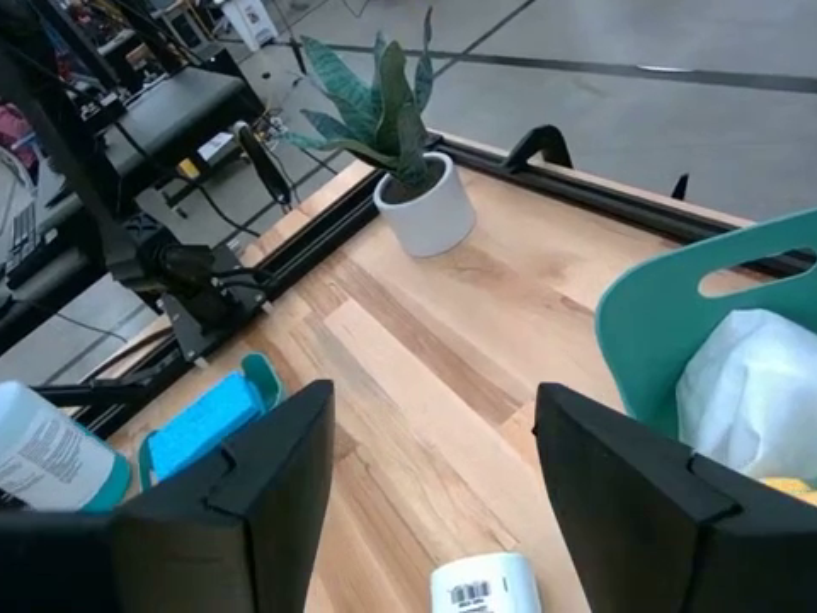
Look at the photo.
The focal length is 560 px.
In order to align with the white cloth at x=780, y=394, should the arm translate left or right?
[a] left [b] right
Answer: b
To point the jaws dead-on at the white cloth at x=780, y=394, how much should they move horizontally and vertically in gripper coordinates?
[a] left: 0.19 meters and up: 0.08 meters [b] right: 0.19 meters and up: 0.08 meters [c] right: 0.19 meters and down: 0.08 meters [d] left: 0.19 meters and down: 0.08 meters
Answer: c
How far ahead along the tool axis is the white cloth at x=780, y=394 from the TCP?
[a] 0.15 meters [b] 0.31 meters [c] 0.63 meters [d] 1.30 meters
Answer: a
